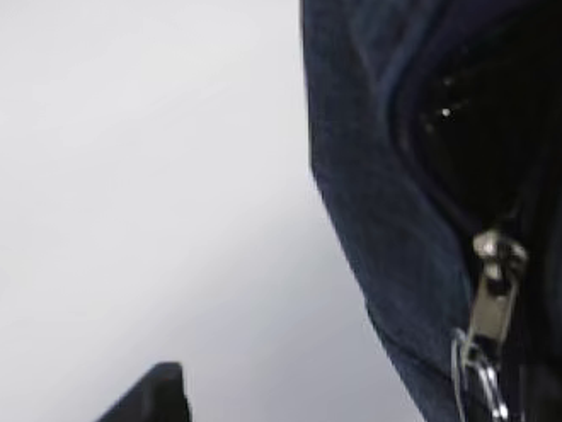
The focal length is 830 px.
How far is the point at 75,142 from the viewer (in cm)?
41.7

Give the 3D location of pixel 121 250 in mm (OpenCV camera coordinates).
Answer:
(-65, 17, 353)

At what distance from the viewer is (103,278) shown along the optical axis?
0.346 meters

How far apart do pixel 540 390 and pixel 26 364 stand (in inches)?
10.24

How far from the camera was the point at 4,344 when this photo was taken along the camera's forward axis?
34.0 centimetres

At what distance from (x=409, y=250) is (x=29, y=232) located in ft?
0.973

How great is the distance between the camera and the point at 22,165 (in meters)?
0.418

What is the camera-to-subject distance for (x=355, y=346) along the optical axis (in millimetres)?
278

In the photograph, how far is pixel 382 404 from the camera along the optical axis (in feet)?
0.850

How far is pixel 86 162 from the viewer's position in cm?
40.3

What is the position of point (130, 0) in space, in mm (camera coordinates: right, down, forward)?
(-84, -119, 490)

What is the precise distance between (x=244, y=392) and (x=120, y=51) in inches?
9.38

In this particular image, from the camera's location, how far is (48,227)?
0.380 meters

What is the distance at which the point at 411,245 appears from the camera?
11.2 cm

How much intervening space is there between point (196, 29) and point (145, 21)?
1.53 inches

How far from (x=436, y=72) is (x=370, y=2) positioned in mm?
11

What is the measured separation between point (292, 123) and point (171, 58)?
10.0 centimetres

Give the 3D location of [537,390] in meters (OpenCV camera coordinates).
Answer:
(0.033, 0.024, 0.106)
